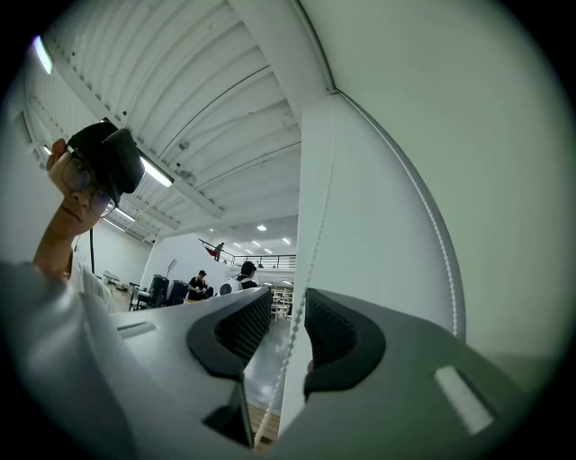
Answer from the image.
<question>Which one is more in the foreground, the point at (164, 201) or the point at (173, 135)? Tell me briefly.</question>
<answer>Pretty sure it's the point at (173, 135).</answer>
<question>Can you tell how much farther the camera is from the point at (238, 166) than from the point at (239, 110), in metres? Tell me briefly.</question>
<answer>The point at (238, 166) is 0.52 metres farther back.</answer>
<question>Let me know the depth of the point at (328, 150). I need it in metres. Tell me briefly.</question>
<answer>0.29 metres.</answer>
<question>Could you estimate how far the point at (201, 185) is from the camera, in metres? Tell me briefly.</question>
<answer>The point at (201, 185) sits about 1.66 metres away.</answer>
